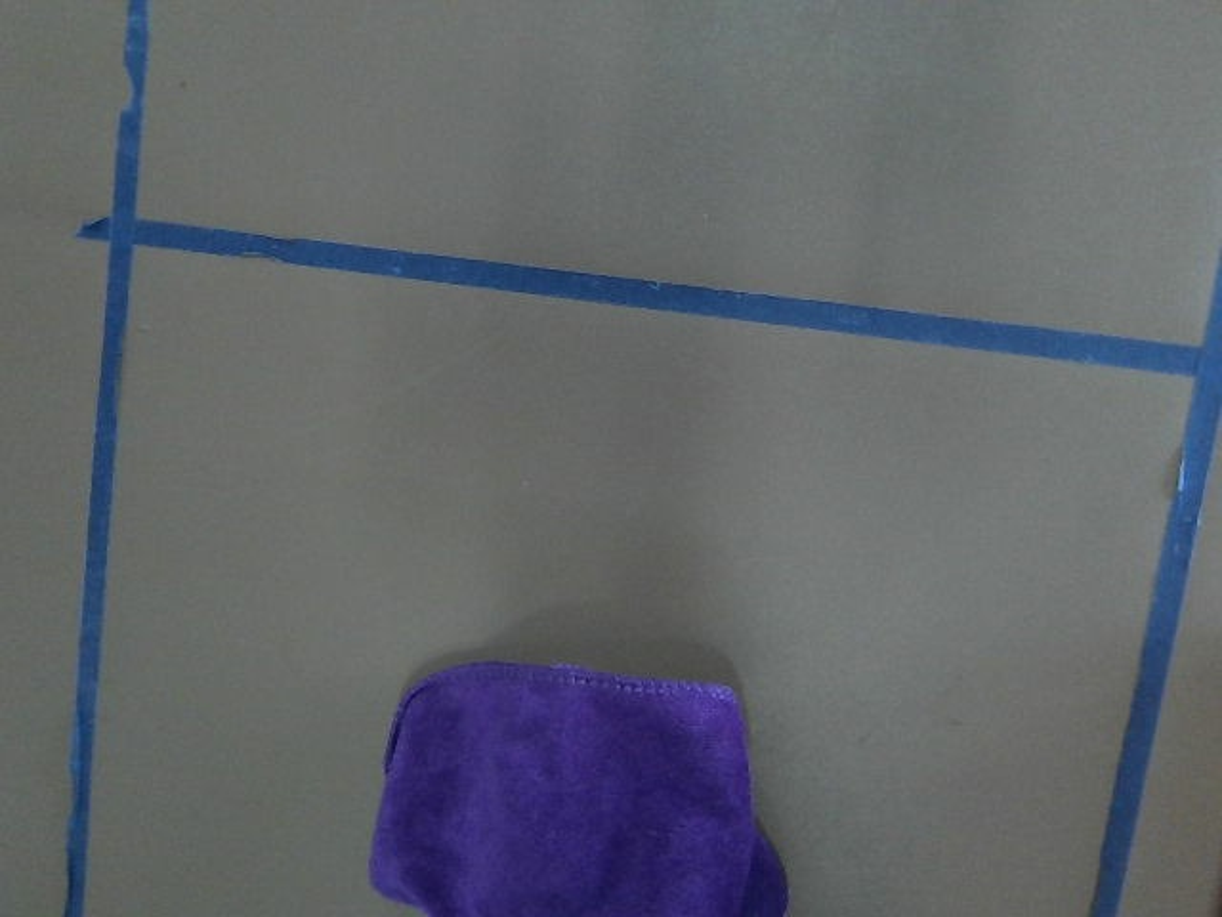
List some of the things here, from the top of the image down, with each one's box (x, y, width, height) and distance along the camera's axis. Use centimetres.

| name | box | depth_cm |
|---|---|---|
| blue tape | [63, 0, 86, 917] | 33.8 |
| blue tape | [136, 220, 1063, 156] | 29.9 |
| blue tape | [1090, 262, 132, 655] | 30.9 |
| purple cloth | [370, 663, 417, 254] | 31.7 |

